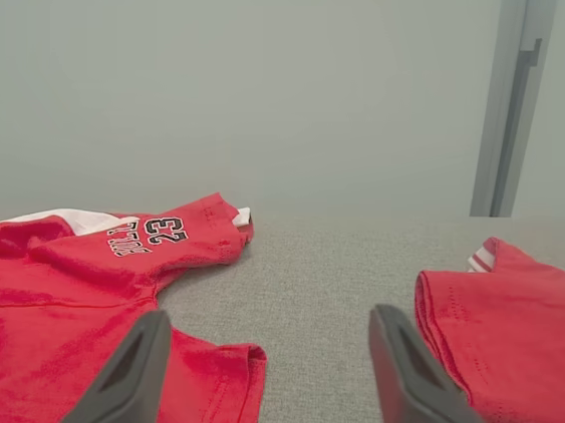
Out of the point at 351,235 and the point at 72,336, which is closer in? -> the point at 72,336
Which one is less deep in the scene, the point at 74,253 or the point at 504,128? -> the point at 74,253
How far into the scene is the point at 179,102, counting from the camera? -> 858 millimetres
